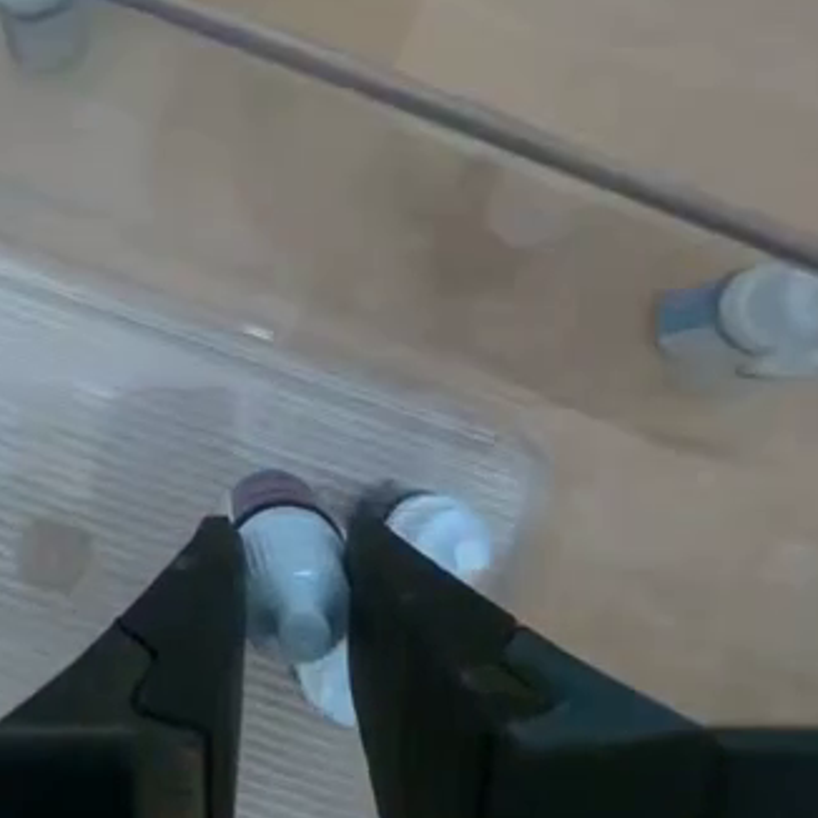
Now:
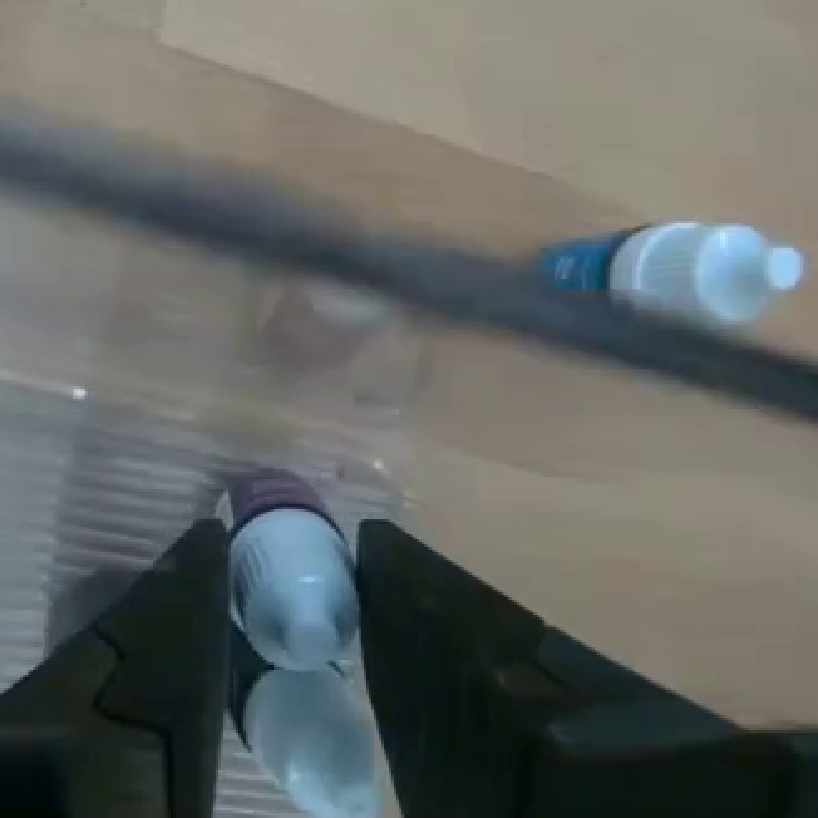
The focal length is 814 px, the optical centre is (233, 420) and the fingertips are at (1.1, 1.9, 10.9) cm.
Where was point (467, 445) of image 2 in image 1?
[606, 426]
